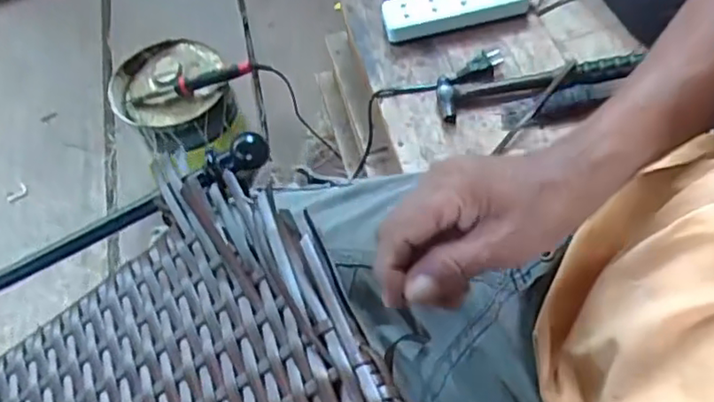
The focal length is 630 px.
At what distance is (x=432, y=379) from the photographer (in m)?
0.394

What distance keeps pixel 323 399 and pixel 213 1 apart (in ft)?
3.736

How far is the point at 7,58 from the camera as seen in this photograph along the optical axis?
1.210 meters

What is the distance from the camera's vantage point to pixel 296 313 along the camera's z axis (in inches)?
12.86

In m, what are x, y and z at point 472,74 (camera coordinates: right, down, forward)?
(0.128, -0.139, 0.689)

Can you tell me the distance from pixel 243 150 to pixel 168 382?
14.8 cm

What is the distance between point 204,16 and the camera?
1282mm

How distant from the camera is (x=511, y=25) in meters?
0.730

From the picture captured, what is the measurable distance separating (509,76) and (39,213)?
0.794m

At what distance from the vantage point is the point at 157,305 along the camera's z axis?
37.5cm

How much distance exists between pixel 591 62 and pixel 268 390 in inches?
20.05

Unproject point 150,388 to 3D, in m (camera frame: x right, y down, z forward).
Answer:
(-0.113, 0.103, 0.348)

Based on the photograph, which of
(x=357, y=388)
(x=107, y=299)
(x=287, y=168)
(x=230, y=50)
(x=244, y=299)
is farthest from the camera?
(x=230, y=50)

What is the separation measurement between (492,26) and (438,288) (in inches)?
20.06

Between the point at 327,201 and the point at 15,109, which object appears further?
the point at 15,109

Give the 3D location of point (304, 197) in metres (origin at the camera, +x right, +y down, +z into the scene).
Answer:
(-0.035, -0.002, 0.420)

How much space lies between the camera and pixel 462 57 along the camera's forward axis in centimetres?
72.6

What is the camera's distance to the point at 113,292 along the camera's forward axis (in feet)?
1.301

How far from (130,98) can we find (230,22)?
40.3 cm

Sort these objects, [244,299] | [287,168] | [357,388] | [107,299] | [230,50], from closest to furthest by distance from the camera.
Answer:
[357,388]
[244,299]
[107,299]
[287,168]
[230,50]

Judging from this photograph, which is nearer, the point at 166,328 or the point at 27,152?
the point at 166,328

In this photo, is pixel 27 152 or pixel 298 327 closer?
pixel 298 327

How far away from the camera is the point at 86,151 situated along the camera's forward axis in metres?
1.106
